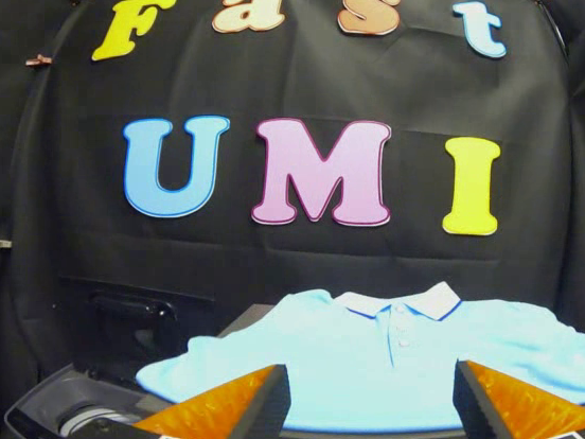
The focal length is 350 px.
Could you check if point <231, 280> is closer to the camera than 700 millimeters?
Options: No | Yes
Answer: No
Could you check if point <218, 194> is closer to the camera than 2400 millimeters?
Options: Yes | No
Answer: Yes
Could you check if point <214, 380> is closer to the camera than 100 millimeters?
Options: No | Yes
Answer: No
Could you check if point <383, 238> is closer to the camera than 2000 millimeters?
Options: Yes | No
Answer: Yes
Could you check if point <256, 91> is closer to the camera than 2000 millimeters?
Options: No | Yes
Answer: Yes
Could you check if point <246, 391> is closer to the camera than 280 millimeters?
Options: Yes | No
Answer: Yes
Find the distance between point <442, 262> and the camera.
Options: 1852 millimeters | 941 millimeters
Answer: 941 millimeters
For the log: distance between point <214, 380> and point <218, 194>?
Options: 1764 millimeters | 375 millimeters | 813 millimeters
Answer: 813 millimeters
